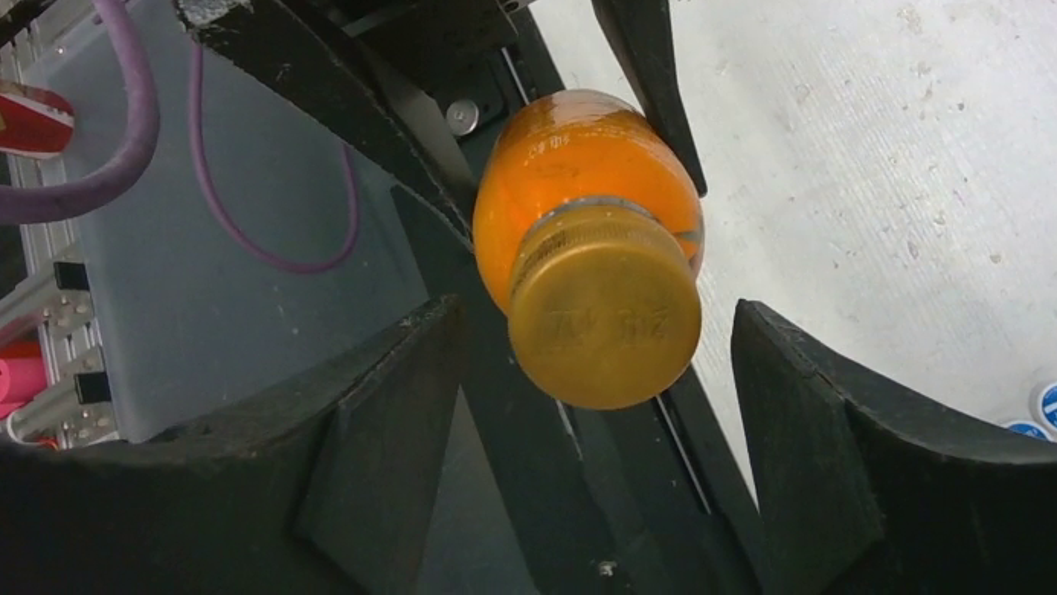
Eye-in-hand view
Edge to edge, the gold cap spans 3.8 cm.
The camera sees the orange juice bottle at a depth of 13.9 cm.
